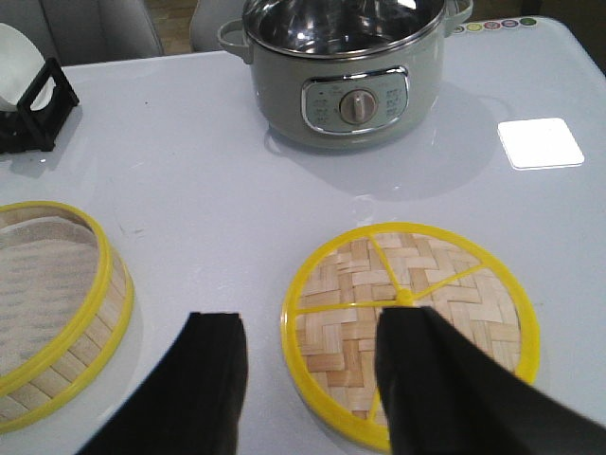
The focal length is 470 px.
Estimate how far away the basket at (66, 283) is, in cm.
46.0
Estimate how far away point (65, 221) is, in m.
0.495
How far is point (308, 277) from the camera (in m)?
0.449
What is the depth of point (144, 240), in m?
0.529
